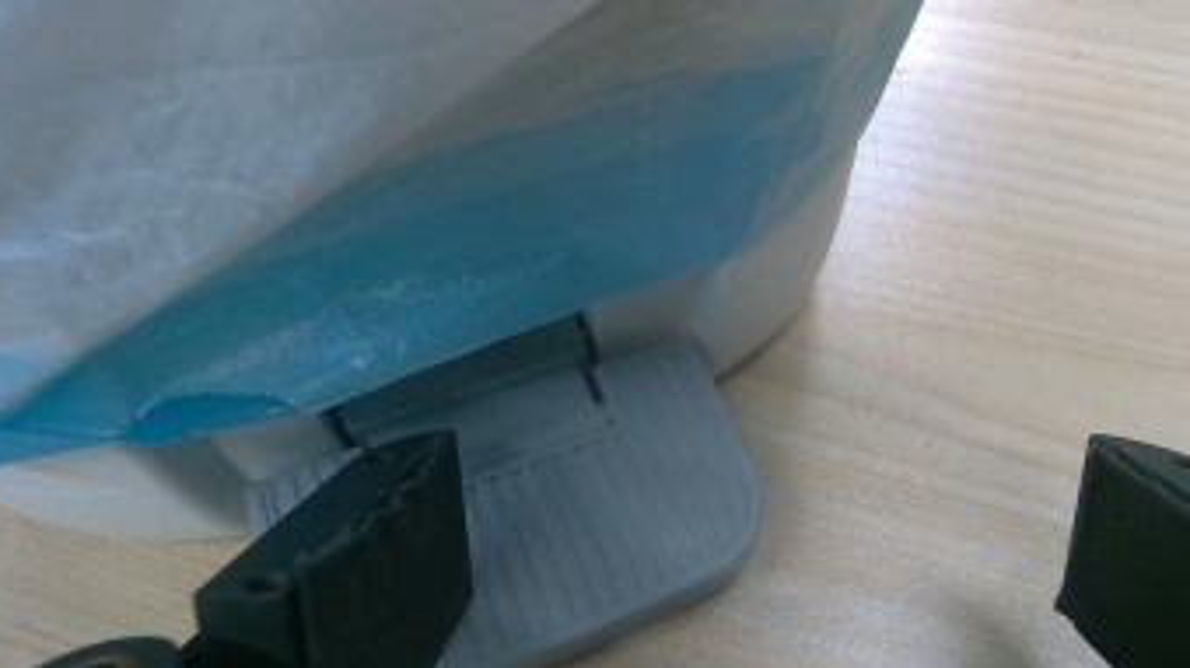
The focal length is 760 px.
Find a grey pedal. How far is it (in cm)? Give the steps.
Position in the image: (614, 508)
Opposite edges: (536, 378), (602, 642)
Size in pixels = sqrt((602 - 536)**2 + (642 - 378)**2) = 272 px
True size ~ 3.9 cm
Distance = focal length * true size / size in pixels = 760 * 3.9 / 272 = 10.9 cm
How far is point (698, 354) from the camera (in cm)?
12.3
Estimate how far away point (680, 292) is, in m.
0.116
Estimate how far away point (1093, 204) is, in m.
0.168
